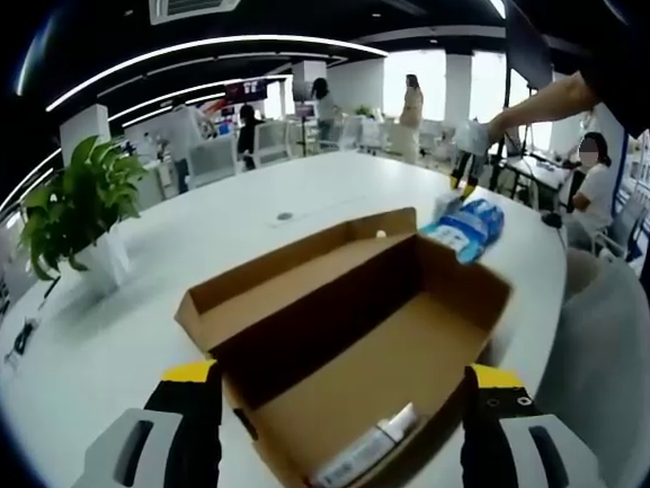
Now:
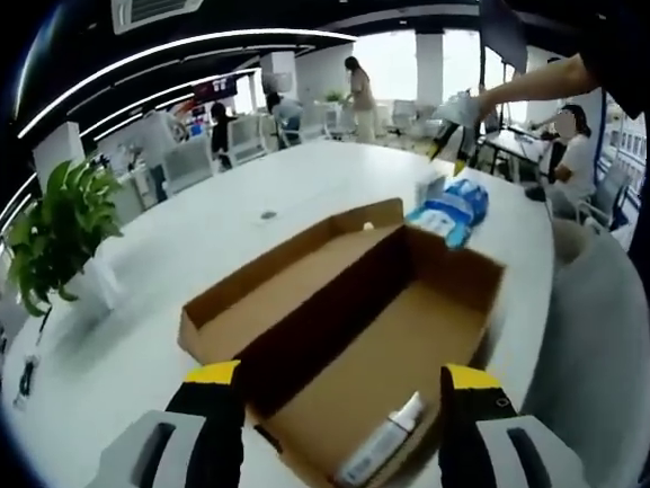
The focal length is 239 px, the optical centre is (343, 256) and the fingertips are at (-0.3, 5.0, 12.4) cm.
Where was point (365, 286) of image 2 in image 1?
[370, 291]
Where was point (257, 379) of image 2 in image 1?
[248, 368]
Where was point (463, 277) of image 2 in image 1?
[471, 293]
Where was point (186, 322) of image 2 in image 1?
[188, 304]
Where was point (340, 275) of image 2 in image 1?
[344, 276]
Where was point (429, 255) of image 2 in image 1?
[439, 267]
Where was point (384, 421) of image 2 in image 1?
[372, 428]
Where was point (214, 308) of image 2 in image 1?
[219, 296]
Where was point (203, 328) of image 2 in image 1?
[205, 314]
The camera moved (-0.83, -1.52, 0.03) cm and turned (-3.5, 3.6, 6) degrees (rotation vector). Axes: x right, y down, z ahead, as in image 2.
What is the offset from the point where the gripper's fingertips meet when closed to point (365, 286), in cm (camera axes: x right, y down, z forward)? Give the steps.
Match in image 1: (370, 291)
Lens distortion: small
Corrected for the turn = (370, 291) rotated by (3.5, -3.6, -6) degrees = (357, 274)
Parallax in y = 274 - 286 = -12 px
Pixels from centre = 274 - 256 = 18 px
Depth = (focal length * move down - pixels from centre * move ahead) / parallax = (239 * (-1.52) - 18 * 0.03) / (-12) = (-363.28 - 0.54) / (-12) = -363.82 / (-12) = 30.3 cm
Right of the camera = (x - centre x) * depth / focal length = (365 - 343) * 30.3 / 239 = 2.8 cm
Down from the camera = (y - centre y) * depth / focal length = (286 - 256) * 30.3 / 239 = 3.8 cm
From the fingertips = (right, down, depth) - fingertips = (2.8, 3.8, 30.3) - (-0.3, 5.0, 12.4) = (3.1, -1.2, 17.9) cm
Between the fingers? no
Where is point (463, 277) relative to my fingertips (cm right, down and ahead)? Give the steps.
Match in image 1: (471, 293)
Lens distortion: noticeable, but triangulation still works here
Corrected for the turn = (471, 293) rotated by (3.5, -3.6, -6) degrees = (454, 265)
Parallax in y = 265 - 277 = -12 px
Pixels from centre = 265 - 256 = 9 px
Depth = (focal length * move down - pixels from centre * move ahead) / parallax = (239 * (-1.52) - 9 * 0.03) / (-12) = (-363.28 - 0.27) / (-12) = -363.55 / (-12) = 30.3 cm
Right of the camera ≈ 16.8 cm
Down from the camera ≈ 3.0 cm
From the fingertips = (right, down, depth) - fingertips = (16.8, 3.0, 30.3) - (-0.3, 5.0, 12.4) = (17.1, -2.0, 17.9) cm
Between the fingers? no
